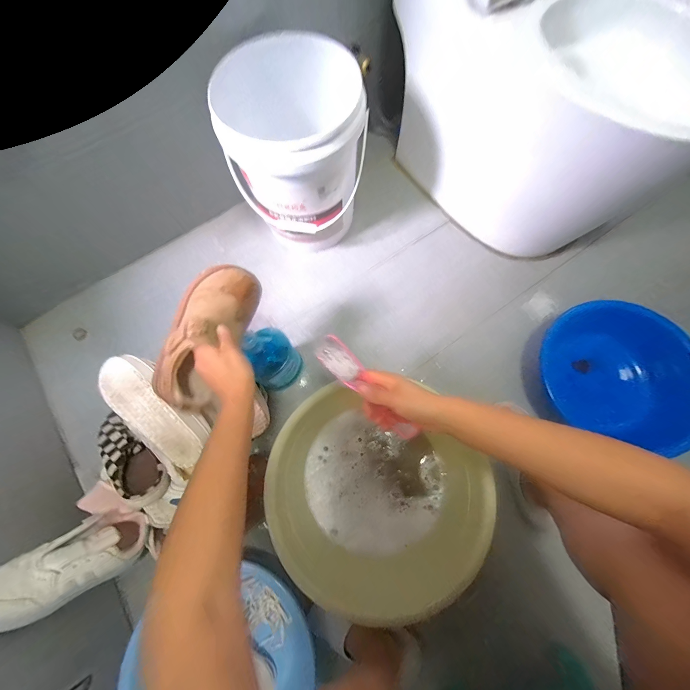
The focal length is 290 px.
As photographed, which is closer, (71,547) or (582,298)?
(71,547)

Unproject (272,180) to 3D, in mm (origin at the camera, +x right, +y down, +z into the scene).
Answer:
(-152, -342, 604)

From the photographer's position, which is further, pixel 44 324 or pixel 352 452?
pixel 44 324

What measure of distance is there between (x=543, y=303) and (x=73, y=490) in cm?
122.6

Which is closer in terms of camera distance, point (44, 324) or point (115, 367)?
point (115, 367)

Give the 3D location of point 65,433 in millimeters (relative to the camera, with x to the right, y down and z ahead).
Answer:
(-674, 212, 699)

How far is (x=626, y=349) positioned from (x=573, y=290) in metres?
0.49

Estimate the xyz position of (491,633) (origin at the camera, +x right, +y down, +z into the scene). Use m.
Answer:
(0.294, 0.579, 0.583)

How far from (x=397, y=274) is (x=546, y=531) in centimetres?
67.1

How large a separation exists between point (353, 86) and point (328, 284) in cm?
42.2

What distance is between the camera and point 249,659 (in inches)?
8.69

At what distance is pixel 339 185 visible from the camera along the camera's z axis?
652 mm

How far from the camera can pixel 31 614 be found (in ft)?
1.43

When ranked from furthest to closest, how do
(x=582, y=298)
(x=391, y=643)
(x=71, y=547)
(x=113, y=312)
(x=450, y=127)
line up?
(x=582, y=298), (x=113, y=312), (x=450, y=127), (x=391, y=643), (x=71, y=547)

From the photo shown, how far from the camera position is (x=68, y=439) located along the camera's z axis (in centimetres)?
69.6

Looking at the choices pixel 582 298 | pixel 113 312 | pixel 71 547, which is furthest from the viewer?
pixel 582 298

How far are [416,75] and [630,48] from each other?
0.40 metres

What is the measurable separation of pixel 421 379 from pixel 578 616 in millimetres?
522

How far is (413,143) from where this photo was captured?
814mm

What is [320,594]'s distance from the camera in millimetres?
483

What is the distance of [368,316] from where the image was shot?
77.5 cm

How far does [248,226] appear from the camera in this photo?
0.87 metres

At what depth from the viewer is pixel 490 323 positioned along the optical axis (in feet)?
2.47
